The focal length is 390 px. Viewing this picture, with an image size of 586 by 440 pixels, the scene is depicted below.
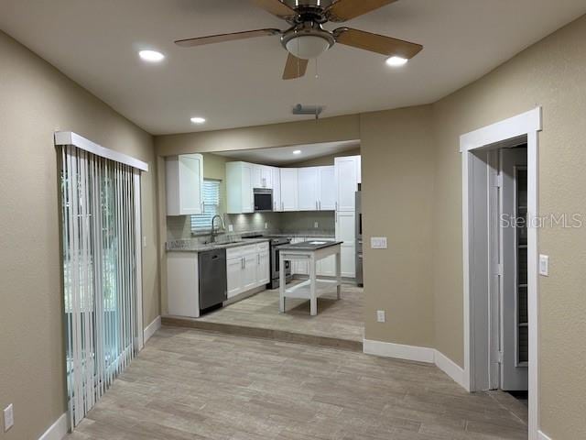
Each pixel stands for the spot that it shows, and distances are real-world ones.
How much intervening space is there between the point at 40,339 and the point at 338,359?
268 centimetres

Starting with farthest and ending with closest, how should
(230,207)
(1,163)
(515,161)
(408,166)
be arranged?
(230,207), (408,166), (515,161), (1,163)

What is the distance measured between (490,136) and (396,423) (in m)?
2.22

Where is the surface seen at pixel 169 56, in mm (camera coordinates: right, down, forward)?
(-817, -1085, 2586)

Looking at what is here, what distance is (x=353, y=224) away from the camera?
7234mm

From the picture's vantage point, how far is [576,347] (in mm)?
2154

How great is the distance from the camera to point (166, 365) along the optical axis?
395 cm

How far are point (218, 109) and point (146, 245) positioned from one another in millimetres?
2014

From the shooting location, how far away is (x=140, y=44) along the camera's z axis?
7.87ft

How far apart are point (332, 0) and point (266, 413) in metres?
2.78

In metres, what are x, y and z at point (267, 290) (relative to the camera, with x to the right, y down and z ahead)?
(-0.47, 1.29, 7.20)

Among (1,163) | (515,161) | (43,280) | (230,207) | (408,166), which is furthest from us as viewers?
(230,207)

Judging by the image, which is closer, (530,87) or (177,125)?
(530,87)

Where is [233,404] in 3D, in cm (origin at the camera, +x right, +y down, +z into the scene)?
(-48, 149, 314)

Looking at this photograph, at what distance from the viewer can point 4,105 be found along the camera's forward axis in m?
2.22

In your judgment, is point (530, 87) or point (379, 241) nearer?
point (530, 87)

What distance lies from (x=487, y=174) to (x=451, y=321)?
4.44 feet

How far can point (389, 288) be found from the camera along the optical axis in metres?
4.06

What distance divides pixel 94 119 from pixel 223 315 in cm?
304

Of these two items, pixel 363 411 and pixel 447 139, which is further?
pixel 447 139

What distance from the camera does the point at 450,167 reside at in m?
3.53

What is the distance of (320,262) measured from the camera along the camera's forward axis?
791 centimetres

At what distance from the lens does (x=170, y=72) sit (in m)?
2.89
